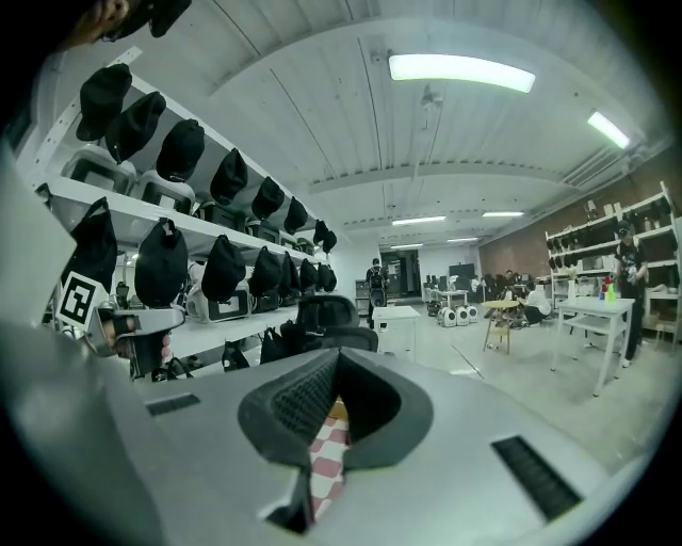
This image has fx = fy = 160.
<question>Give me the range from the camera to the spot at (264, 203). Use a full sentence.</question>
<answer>The spot at (264, 203) sits 0.749 metres from the camera.</answer>
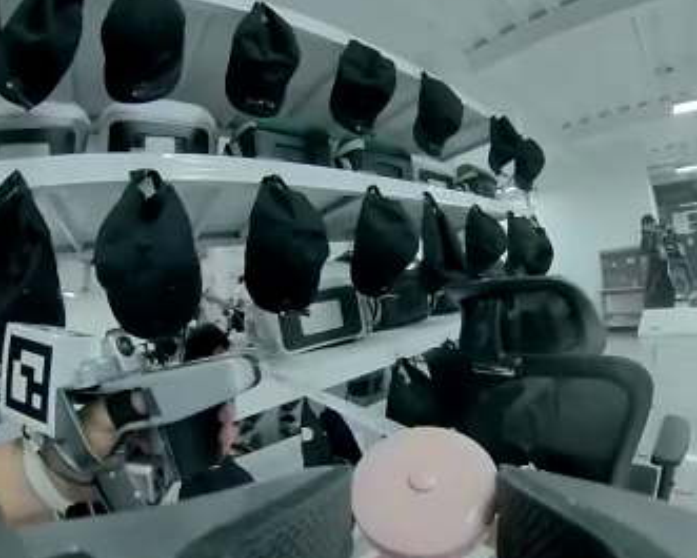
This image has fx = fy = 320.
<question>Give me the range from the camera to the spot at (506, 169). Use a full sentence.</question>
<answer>The spot at (506, 169) sits 1.454 metres from the camera.</answer>
